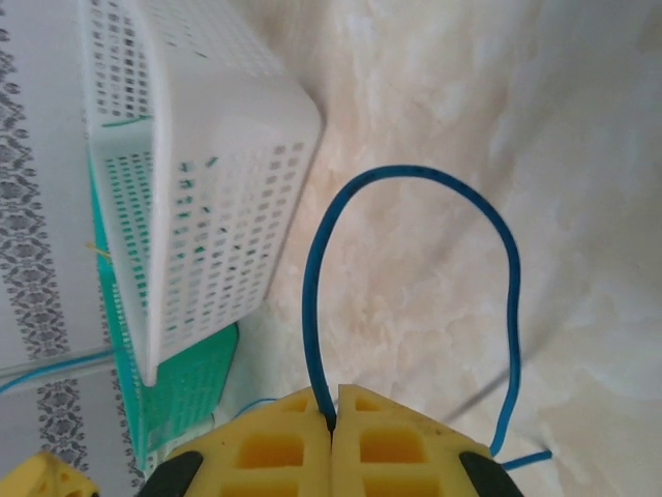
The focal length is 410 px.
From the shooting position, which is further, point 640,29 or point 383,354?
point 383,354

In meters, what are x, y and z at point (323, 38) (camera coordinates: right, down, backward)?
(-0.005, -0.126, -0.239)

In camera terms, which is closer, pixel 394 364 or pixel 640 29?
pixel 640 29

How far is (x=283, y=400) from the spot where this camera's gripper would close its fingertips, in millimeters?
16

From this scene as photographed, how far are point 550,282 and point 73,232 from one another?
27.66 inches

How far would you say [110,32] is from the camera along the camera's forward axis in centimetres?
40.3

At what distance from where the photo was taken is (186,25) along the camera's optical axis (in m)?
0.211

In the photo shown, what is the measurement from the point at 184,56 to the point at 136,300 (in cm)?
24.8

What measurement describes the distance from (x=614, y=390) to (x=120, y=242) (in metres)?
0.403

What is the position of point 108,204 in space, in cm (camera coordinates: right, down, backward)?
(-23.5, -5.1, -42.5)

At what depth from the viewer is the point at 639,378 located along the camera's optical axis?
0.124 meters

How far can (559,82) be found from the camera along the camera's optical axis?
0.435 ft

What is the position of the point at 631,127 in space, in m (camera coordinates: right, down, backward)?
(0.088, -0.036, -0.117)

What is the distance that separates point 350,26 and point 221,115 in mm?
91

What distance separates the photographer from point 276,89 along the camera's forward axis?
0.709 ft

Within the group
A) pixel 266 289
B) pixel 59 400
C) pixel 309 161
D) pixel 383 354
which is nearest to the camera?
pixel 383 354

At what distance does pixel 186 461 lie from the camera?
62mm

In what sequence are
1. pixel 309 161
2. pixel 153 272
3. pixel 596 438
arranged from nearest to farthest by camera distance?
pixel 596 438 → pixel 153 272 → pixel 309 161

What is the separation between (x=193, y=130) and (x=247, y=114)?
3.4 centimetres

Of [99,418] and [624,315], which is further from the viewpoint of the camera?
[99,418]

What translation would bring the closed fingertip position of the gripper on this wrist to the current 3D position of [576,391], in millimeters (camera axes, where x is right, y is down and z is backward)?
(85, 13, -47)

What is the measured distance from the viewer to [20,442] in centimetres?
74.7

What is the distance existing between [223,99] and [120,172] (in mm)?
333

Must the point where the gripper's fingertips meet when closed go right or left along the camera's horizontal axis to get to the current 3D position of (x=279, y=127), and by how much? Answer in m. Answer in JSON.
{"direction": "left", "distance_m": 0.028}

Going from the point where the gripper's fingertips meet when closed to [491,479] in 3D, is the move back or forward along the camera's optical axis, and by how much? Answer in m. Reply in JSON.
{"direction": "back", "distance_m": 0.037}

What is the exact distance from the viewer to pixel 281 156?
9.16 inches

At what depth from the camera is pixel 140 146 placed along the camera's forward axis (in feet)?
1.571
